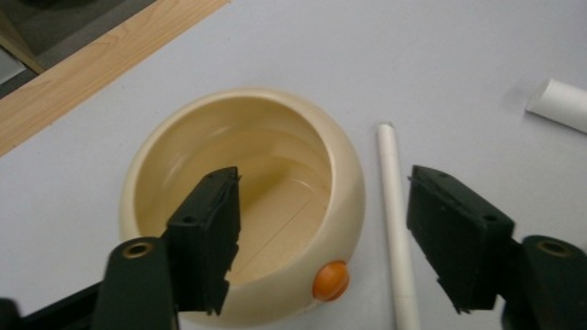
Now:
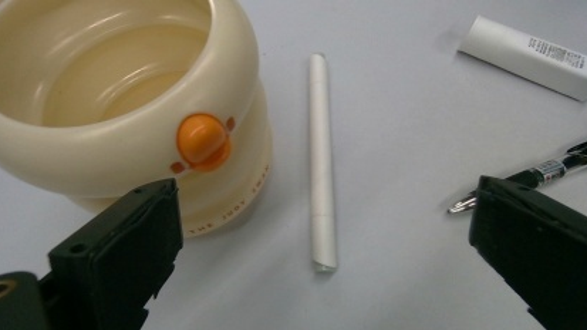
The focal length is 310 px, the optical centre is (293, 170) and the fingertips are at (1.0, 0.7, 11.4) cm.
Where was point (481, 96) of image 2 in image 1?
[554, 159]
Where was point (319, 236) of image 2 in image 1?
[403, 317]
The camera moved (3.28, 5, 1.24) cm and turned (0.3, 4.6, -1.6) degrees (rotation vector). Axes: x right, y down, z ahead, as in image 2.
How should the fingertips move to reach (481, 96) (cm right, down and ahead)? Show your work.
Match in image 1: (554, 159)
Lens distortion: small
With the camera's turn undone = (554, 159) rotated by (-0.3, -4.6, 1.6) degrees = (514, 168)
Parallax in y = 168 - 96 = 72 px
Pixels from centre = 168 - 170 = -2 px
Depth = (focal length * move down - pixels from centre * move ahead) / parallax = (310 * 5 - (-2) * 1.24) / 72 = (1550 - (-2.48)) / 72 = 1552.48 / 72 = 21.6 cm
Right of the camera ~ 13.3 cm
Down from the camera ~ -5.3 cm
From the fingertips = (right, down, depth) - fingertips = (13.3, -5.3, 21.6) - (1.0, 0.7, 11.4) = (12.3, -6.0, 10.2) cm
Between the fingers? no
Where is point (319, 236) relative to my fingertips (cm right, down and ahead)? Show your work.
Match in image 1: (403, 317)
Lens distortion: small
With the camera's turn undone = (403, 317) rotated by (-0.3, -4.6, 1.6) degrees = (372, 318)
Parallax in y = 318 - 236 = 82 px
Pixels from centre = 318 - 170 = 148 px
Depth = (focal length * move down - pixels from centre * move ahead) / parallax = (310 * 5 - 148 * 1.24) / 82 = (1550 - 183.52) / 82 = 1366.48 / 82 = 16.7 cm
Right of the camera = (x - centre x) * depth / focal length = (319 - 293) * 16.7 / 310 = 1.4 cm
Down from the camera = (y - centre y) * depth / focal length = (236 - 170) * 16.7 / 310 = 3.6 cm
From the fingertips = (right, down, depth) - fingertips = (1.4, 3.6, 16.7) - (1.0, 0.7, 11.4) = (0.4, 2.9, 5.3) cm
Between the fingers? no
